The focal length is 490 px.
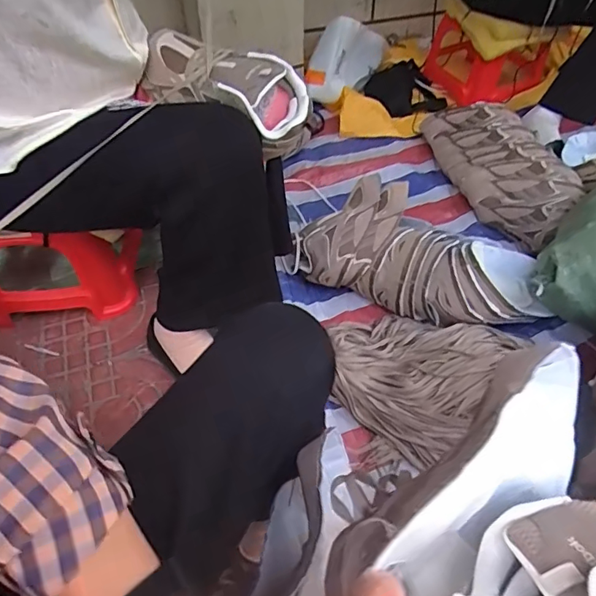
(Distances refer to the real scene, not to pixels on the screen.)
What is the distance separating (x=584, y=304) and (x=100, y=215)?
826 millimetres

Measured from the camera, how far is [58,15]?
56.1cm

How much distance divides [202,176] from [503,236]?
78.3 cm

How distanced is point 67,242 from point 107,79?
0.321 m

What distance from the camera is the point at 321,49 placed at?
159.5 cm

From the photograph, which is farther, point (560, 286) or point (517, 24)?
point (517, 24)

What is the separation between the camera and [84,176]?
0.636 meters

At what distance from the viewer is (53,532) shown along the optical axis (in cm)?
24.3

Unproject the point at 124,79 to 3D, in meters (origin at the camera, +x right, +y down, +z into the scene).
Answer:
(-0.252, -0.318, 0.707)

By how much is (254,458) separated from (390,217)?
0.704 meters

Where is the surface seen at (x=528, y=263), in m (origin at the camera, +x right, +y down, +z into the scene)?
(0.510, -0.077, 1.083)

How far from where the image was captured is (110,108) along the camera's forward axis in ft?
2.269

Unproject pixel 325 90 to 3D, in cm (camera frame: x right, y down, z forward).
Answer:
(8.6, -65.5, 153.5)

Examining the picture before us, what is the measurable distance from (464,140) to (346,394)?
819 millimetres

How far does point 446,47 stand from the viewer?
68.97 inches

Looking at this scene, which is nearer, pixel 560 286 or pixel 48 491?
pixel 48 491

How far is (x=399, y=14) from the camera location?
183.0 cm

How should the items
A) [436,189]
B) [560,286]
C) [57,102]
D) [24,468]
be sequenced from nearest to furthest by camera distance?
[24,468] < [57,102] < [560,286] < [436,189]

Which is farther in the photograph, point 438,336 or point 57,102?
point 438,336

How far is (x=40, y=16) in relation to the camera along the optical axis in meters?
0.547

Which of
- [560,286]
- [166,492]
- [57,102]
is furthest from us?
[560,286]

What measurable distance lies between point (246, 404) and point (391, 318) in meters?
0.662

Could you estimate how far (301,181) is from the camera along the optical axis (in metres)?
1.362
